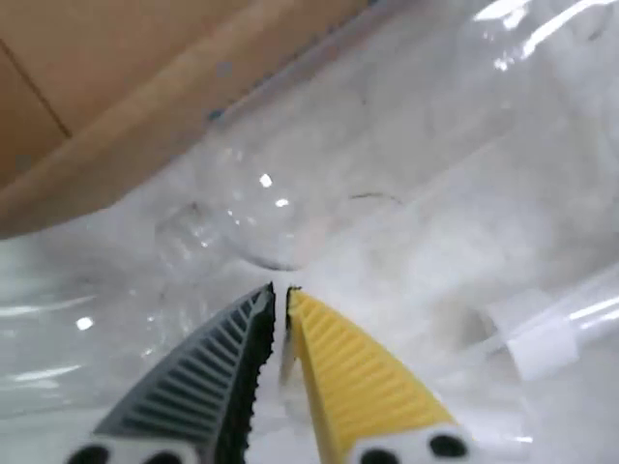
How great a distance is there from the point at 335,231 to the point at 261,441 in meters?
0.073

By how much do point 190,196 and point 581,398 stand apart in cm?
13.2

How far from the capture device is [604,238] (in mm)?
121

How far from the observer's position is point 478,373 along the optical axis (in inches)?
5.22

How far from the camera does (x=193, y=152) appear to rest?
12.8 cm

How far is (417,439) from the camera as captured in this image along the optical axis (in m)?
0.077

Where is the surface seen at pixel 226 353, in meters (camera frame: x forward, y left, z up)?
(0.099, 0.019, -0.026)

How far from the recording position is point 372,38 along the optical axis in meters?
0.118

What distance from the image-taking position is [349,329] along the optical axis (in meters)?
0.107

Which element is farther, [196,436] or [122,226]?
[122,226]

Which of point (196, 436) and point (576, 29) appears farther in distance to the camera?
point (576, 29)

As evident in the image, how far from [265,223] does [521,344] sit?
0.270ft

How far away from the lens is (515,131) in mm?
119

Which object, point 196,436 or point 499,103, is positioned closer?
point 196,436

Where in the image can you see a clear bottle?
[262, 217]

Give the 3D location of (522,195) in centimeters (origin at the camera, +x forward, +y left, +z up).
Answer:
(12.1, -5.8, 1.2)

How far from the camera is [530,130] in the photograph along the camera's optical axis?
11.8 cm

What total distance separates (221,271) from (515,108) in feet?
0.314
